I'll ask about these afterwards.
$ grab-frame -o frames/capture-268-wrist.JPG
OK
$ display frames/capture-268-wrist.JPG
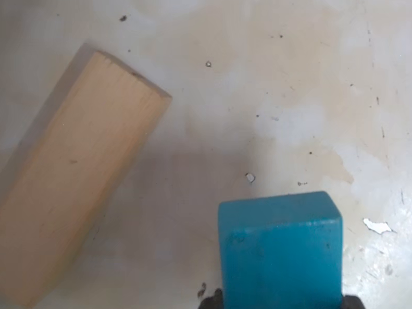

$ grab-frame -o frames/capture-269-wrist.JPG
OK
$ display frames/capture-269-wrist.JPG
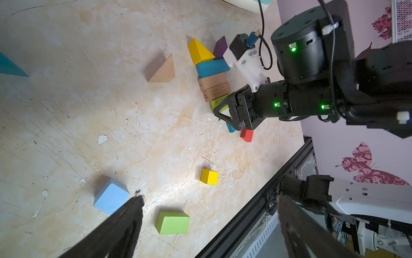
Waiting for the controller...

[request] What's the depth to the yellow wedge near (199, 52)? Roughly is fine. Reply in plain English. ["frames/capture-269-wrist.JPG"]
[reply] The depth of the yellow wedge near (199, 52) is 29 cm.
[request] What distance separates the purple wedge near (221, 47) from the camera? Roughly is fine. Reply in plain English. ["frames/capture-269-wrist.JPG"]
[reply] The purple wedge near (221, 47) is at a depth of 32 cm.
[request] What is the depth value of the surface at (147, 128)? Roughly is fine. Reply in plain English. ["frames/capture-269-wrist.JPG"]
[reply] In camera coordinates, the surface at (147, 128) has a depth of 25 cm.
